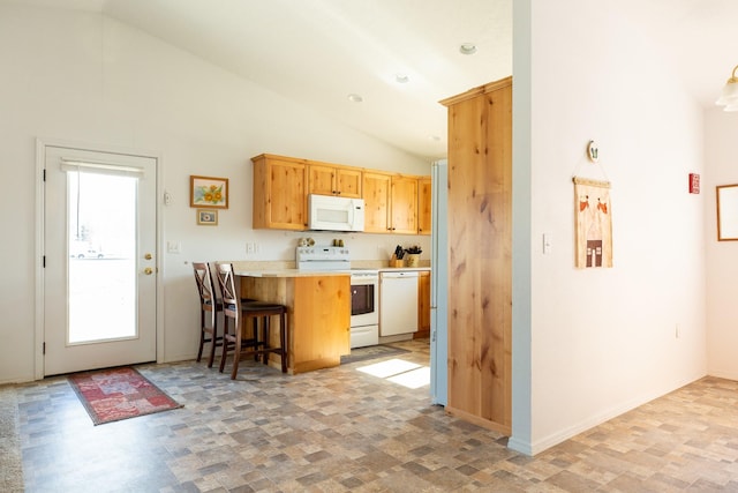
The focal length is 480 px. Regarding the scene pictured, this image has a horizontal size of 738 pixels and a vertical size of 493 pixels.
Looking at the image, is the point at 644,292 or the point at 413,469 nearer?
the point at 413,469

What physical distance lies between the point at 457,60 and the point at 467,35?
39cm

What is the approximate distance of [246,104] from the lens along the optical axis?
5.12 metres

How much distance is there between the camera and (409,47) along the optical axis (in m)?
3.87

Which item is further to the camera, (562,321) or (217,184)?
(217,184)

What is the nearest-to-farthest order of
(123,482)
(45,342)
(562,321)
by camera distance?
(123,482), (562,321), (45,342)

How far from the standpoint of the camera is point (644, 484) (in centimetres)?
217

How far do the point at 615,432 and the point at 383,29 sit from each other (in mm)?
3214

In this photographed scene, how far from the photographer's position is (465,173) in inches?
118

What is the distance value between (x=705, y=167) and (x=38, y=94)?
5.79 m

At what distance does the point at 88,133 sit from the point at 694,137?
208 inches

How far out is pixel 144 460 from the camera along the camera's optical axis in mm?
2402

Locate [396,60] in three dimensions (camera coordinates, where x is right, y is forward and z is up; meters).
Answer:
(0.24, 4.14, 1.61)

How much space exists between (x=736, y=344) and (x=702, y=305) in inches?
15.8

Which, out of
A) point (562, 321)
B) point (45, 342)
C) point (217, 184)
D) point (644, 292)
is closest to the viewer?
point (562, 321)

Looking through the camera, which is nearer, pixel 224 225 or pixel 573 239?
pixel 573 239

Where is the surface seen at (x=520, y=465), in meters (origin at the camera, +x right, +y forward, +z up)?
(0.75, 2.34, -1.08)

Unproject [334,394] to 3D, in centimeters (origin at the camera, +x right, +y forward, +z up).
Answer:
(-25, 354, -110)

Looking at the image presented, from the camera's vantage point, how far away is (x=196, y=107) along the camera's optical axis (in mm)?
4809

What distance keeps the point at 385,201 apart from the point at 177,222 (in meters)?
2.50

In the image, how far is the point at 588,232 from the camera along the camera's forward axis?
286 centimetres

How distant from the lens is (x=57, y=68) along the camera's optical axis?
4086mm

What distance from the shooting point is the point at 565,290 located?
2.73m
